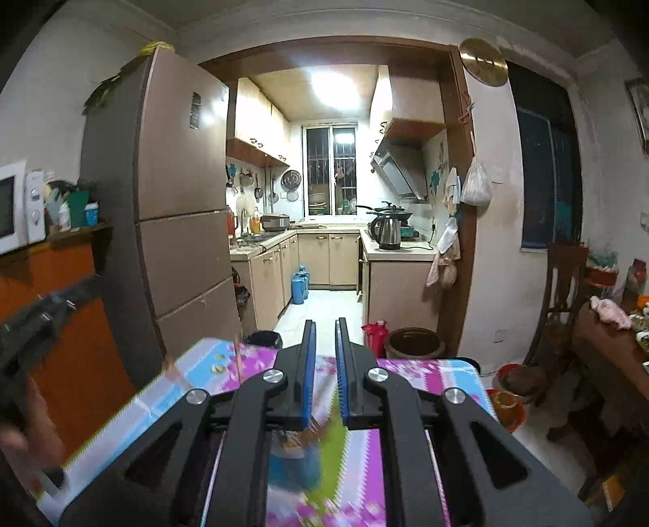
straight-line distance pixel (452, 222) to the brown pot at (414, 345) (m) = 0.84
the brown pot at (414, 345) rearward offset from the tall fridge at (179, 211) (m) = 0.72
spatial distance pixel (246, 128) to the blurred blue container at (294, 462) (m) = 2.18
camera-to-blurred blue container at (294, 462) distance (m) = 0.23
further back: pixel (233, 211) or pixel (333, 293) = pixel (333, 293)
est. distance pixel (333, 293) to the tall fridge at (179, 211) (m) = 2.45
